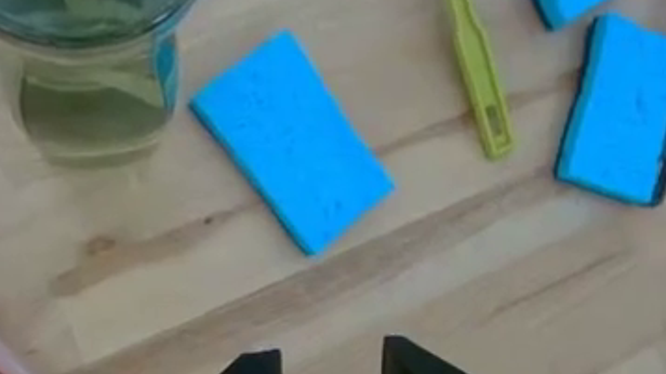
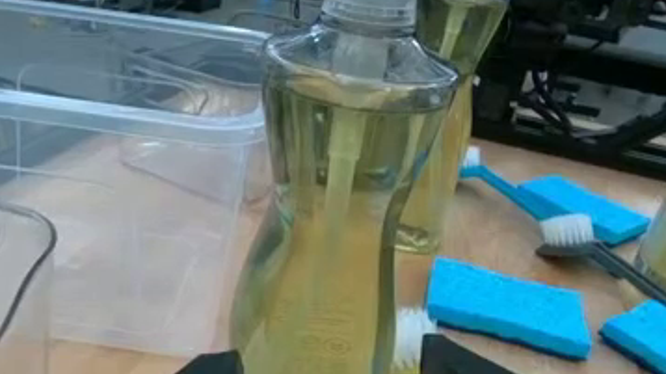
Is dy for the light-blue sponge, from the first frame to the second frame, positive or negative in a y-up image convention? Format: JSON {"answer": "negative"}
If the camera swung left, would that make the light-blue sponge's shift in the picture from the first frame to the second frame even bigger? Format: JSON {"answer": "yes"}
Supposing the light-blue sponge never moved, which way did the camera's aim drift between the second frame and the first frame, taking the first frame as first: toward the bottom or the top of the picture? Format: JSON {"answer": "the top"}
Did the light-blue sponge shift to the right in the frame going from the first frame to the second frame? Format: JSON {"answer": "yes"}
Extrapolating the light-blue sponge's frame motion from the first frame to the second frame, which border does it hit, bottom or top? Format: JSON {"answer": "bottom"}
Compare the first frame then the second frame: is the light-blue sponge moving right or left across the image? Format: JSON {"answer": "right"}
